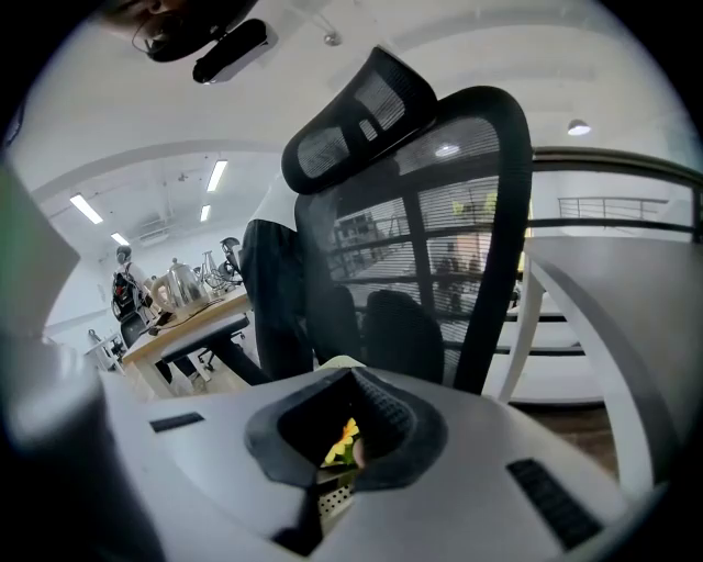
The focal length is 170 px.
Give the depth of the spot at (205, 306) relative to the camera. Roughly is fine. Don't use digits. five hundred twelve millimetres
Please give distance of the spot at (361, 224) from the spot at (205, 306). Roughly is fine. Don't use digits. six hundred fifty-three millimetres
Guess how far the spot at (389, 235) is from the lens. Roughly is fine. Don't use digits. two hundred sixty millimetres
